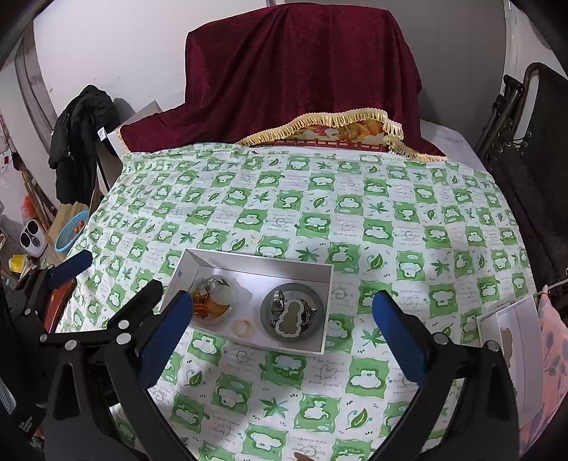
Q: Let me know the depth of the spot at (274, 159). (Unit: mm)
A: approximately 416 mm
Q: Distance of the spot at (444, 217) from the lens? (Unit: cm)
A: approximately 28.6 cm
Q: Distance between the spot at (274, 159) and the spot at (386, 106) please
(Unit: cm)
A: approximately 24.0 cm
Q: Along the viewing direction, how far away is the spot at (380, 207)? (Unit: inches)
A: approximately 12.3 in
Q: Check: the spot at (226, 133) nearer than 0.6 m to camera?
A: yep
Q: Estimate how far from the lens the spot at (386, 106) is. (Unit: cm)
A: approximately 31.0 cm
